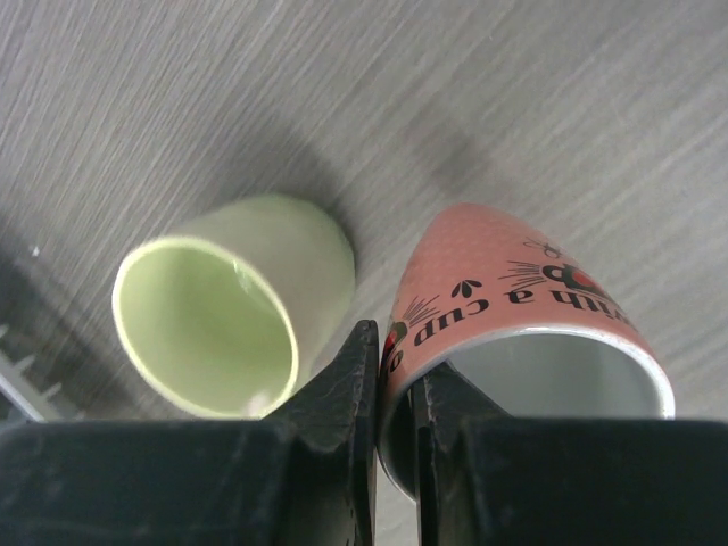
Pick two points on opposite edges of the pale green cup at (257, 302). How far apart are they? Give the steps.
Actual span ≈ 11.2 cm
Edges: (135, 364), (351, 256)
Apparent span = √((351 - 135)² + (364 - 256)²) = 241 px
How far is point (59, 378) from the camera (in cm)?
37.3
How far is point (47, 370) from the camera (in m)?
0.373
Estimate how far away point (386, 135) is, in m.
0.243
